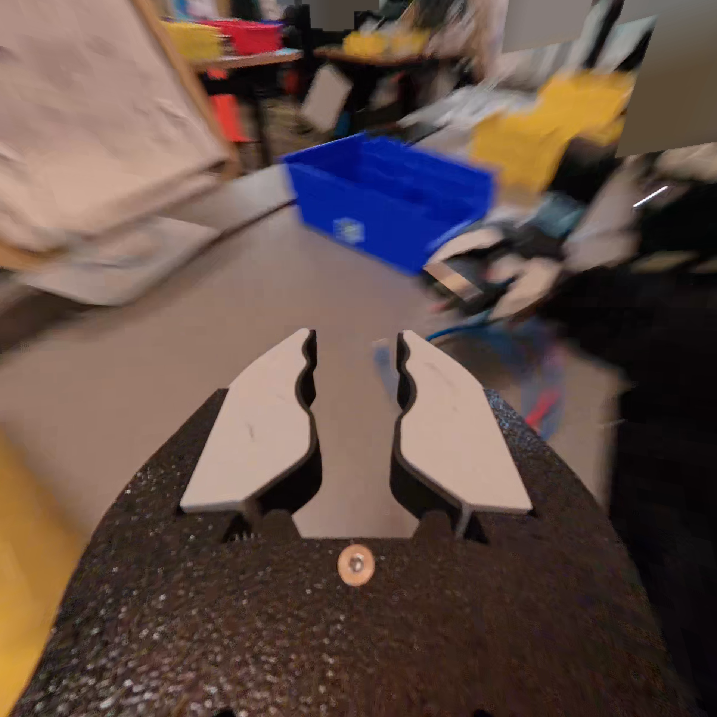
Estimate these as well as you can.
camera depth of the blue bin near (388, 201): 39.4 cm.
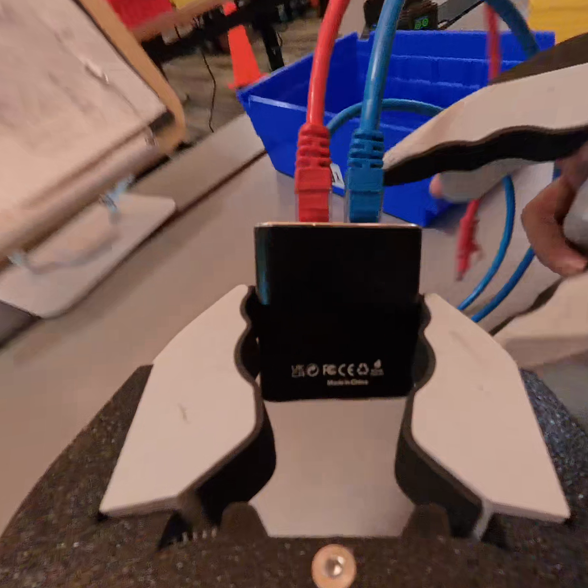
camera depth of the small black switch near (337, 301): 11.2 cm.
